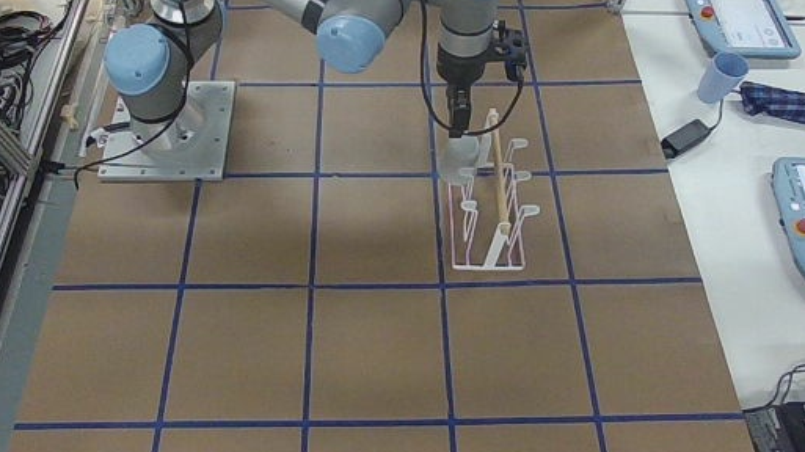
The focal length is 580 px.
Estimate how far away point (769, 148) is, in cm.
129.4
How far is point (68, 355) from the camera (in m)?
1.00
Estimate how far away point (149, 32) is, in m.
1.04
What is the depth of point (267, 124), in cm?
124.7
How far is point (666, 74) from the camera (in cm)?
140.1
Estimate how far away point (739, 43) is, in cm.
140.6
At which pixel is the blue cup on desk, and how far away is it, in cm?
(725, 69), 130.1 cm
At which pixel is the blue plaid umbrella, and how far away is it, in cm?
(755, 98), 133.2 cm
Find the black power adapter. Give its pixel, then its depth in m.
(680, 140), 1.279 m
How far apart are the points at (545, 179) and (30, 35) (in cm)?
208.7
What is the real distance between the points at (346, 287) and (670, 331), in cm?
57.5
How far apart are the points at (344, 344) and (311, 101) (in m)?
0.55
